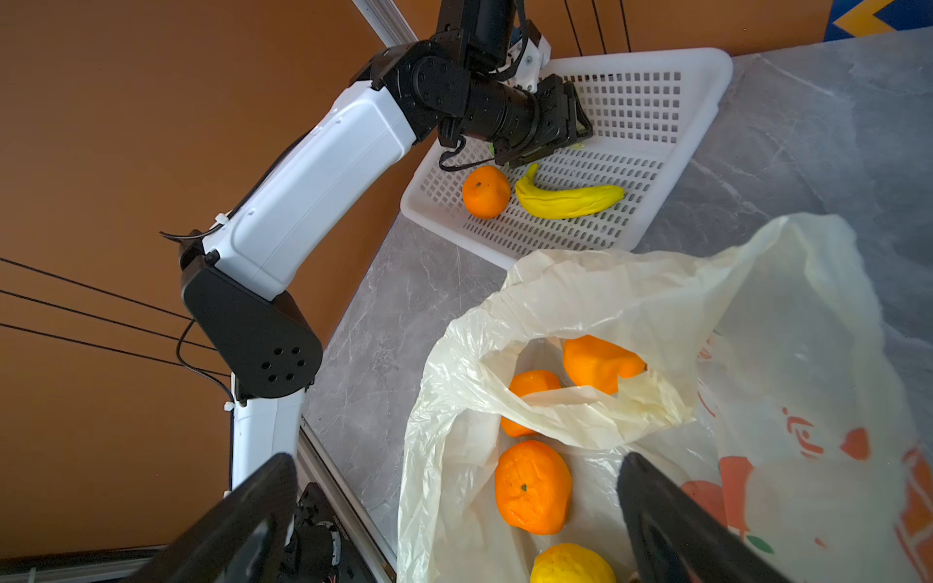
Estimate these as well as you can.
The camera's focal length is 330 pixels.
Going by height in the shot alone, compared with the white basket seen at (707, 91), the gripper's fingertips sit lower.
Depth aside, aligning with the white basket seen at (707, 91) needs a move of 23.0cm right and 10.3cm up.
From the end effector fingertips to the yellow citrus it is 24.0cm.
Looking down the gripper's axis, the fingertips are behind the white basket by 28.6cm.
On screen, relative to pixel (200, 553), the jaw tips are higher.
